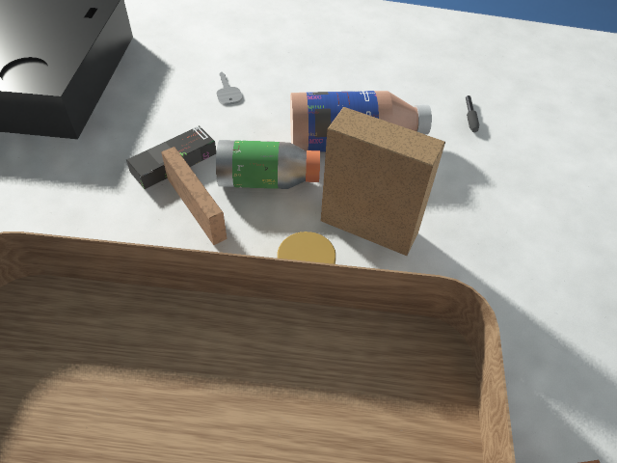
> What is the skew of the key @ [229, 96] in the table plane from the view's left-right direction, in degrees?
Around 73°
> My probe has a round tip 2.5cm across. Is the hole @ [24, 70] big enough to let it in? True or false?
True
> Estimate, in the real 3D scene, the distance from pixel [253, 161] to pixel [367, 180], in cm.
Around 11.8cm
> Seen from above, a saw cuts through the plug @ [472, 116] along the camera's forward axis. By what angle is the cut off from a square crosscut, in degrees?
Around 88°
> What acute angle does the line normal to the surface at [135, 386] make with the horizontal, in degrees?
Around 90°
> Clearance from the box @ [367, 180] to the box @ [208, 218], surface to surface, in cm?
Around 8.8cm
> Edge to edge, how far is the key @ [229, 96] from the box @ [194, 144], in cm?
Around 5.9cm
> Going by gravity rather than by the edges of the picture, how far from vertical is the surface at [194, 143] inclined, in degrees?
Around 89°
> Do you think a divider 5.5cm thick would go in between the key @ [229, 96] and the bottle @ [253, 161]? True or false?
True
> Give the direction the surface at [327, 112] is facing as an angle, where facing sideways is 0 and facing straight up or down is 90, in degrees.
Around 59°
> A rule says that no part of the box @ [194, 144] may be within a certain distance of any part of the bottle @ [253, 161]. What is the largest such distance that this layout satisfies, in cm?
Around 1.6cm
